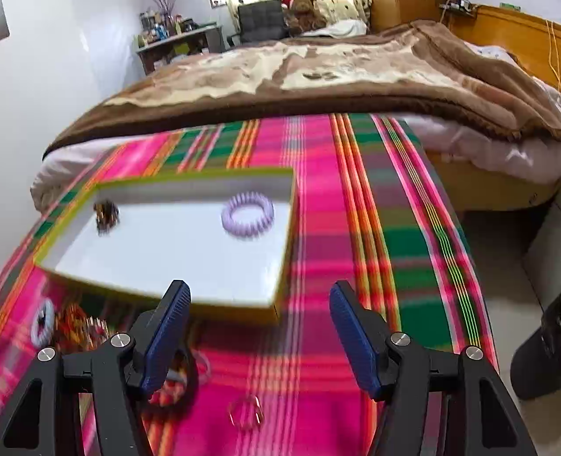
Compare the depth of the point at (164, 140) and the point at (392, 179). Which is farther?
the point at (164, 140)

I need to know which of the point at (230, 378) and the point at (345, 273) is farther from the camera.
the point at (345, 273)

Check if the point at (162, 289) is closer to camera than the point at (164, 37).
yes

